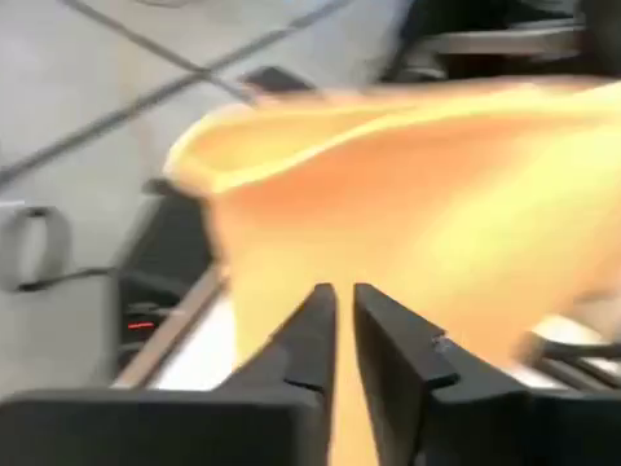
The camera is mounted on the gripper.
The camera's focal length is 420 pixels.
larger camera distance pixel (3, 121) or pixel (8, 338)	Pixel (3, 121)
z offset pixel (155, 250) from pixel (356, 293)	90.5 cm
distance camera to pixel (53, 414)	3.5 cm
